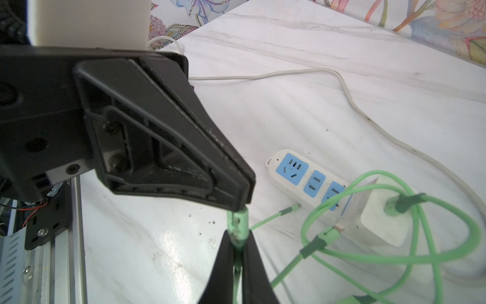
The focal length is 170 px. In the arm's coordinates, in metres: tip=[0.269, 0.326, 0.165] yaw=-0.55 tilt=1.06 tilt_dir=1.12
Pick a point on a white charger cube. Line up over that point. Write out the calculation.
White charger cube: pixel (384, 224)
Where the gripper would land: (238, 242)
Gap right in the picture: about 0.113 m
Gap up in the picture: about 0.018 m
Picture right, in the arm's axes = (cos(yaw), sin(yaw)) = (cos(-0.55), sin(-0.55)) = (0.853, -0.523)
Picture up, in the arm's axes = (-sin(yaw), cos(yaw)) = (0.523, 0.853)
Move = gap right * picture right + gap up * picture up = 0.113 * (0.853, -0.523) + 0.018 * (0.523, 0.853) = (0.106, -0.044) m
Goal = tip + move = (0.269, 0.326) + (0.106, -0.044) = (0.375, 0.282) m
Length of the move = sqrt(0.106^2 + (-0.044)^2) = 0.115 m
Lined up already (within 0.02 m)? 0.115 >= 0.02, so no
